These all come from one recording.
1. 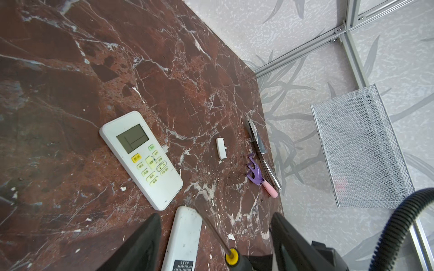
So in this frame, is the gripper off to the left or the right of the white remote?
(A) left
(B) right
B
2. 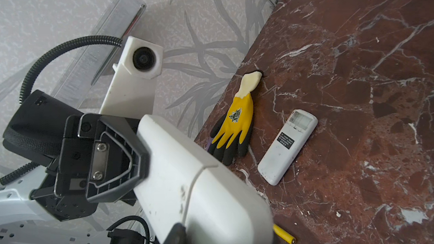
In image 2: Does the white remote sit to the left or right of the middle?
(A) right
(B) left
A
